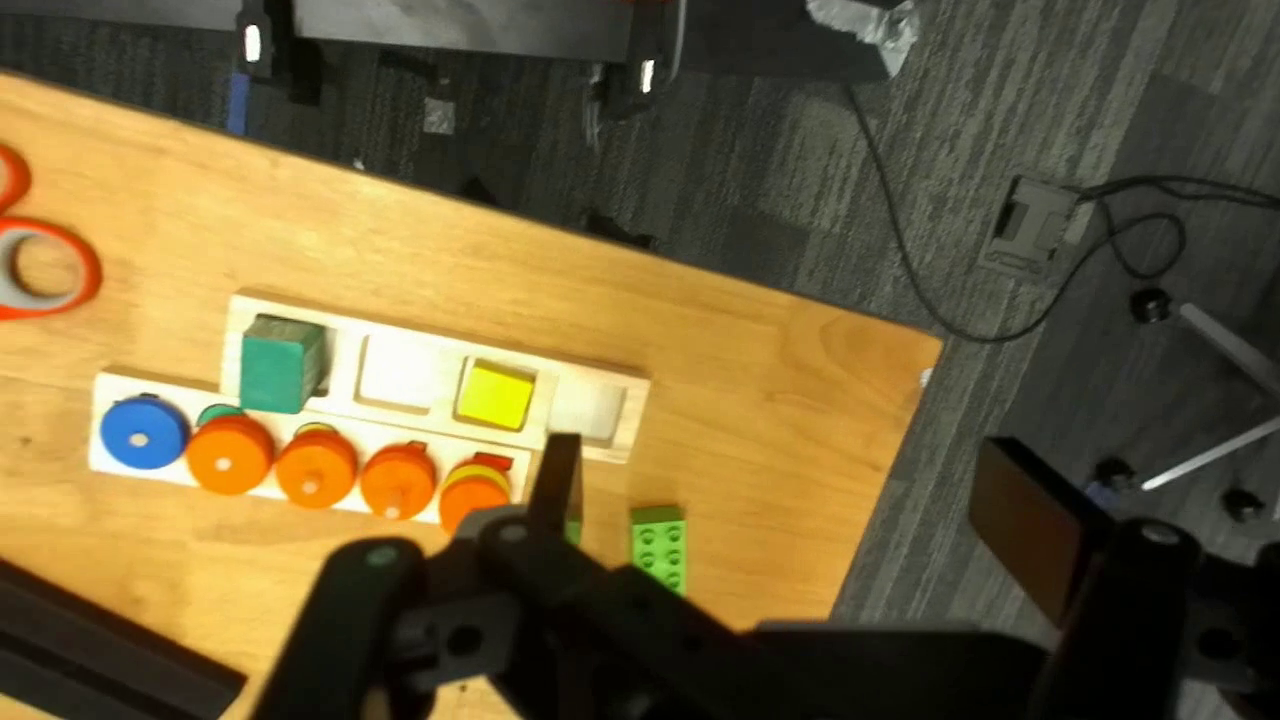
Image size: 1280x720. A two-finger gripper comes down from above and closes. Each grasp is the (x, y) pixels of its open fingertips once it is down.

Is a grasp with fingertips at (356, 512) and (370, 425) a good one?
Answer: Yes

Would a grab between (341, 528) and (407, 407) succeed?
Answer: Yes

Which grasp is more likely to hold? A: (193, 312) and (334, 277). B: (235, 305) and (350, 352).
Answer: B

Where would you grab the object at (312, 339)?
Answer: [[233, 352], [343, 363]]

